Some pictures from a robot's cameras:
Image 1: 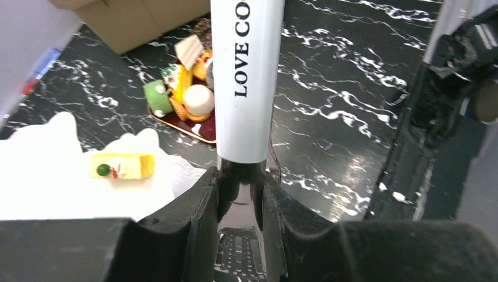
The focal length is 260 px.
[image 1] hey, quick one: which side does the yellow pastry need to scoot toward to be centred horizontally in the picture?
right

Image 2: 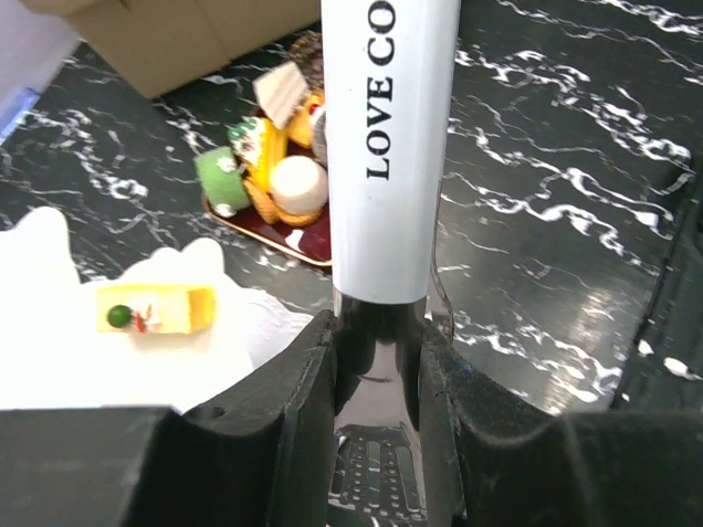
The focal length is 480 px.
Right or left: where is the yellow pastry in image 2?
left

